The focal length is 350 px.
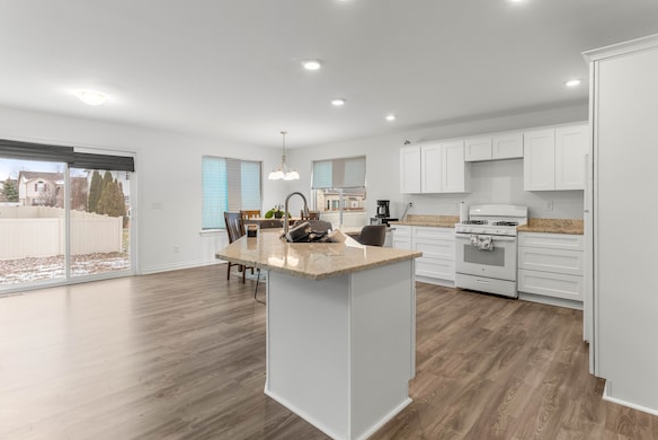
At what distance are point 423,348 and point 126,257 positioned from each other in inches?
202

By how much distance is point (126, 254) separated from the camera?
5.86 meters

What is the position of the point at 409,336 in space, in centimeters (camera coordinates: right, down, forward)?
(49, 71, 216)

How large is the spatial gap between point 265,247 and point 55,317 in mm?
2968

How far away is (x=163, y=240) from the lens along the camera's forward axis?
622 cm

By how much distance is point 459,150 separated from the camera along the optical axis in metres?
5.35

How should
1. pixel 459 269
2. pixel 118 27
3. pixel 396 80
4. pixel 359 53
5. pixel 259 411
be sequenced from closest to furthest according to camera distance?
pixel 259 411, pixel 118 27, pixel 359 53, pixel 396 80, pixel 459 269

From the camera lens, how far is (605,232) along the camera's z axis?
7.41ft

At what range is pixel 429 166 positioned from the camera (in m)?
5.66

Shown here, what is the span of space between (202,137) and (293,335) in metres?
5.60

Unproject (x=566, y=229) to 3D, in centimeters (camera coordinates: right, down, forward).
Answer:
(294, 12, 445)

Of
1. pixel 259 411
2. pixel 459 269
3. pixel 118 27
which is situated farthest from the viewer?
pixel 459 269

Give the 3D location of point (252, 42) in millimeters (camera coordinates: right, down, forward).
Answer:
(-607, -1413, 2737)

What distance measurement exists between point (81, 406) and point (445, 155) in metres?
5.20

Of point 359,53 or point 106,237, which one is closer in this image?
point 359,53

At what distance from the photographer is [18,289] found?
15.6 feet

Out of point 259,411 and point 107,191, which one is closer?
point 259,411

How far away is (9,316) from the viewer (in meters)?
3.71

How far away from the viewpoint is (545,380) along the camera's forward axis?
2.51m

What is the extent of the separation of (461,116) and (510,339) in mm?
3258

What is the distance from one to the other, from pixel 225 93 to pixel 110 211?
3.20 m

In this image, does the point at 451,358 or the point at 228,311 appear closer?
the point at 451,358

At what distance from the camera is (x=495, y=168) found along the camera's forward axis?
5318mm
